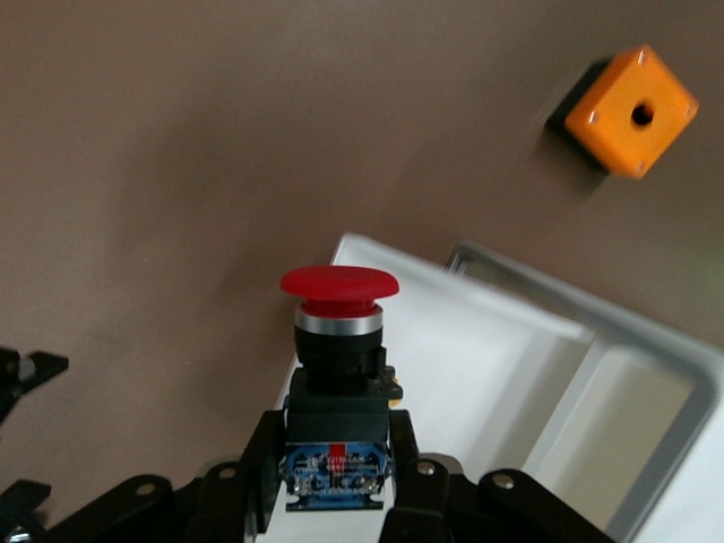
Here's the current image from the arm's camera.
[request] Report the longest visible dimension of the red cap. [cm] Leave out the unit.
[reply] 3.4
